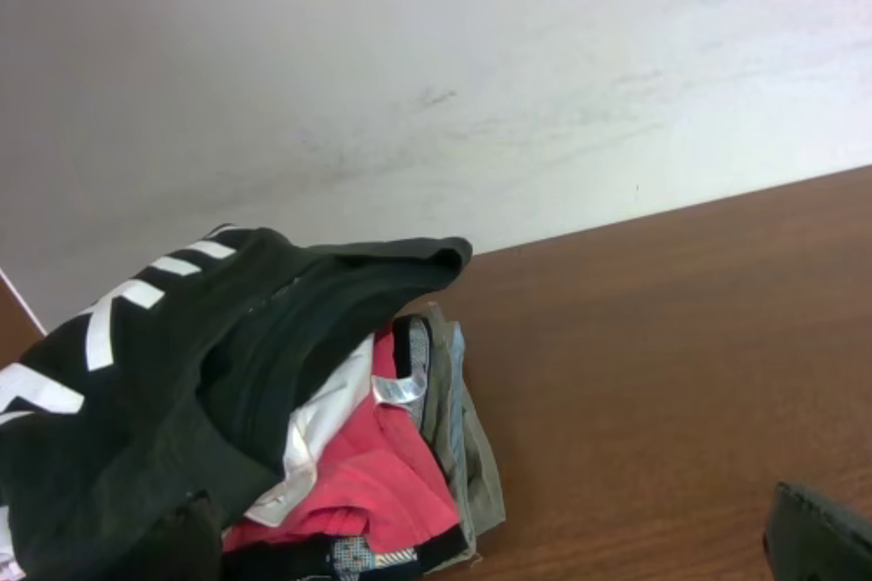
gripper axis vs the fabric near (318,419): inside 0.05 metres? Answer: no
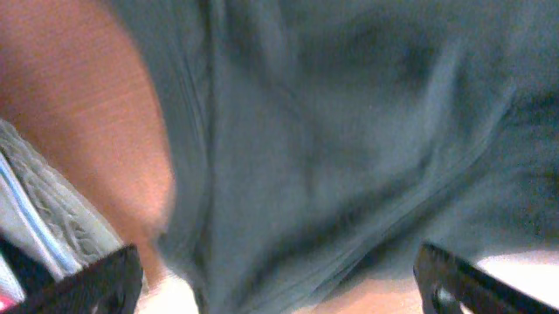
gripper axis vs the T-shirt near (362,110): inside 0.03 metres? Answer: no
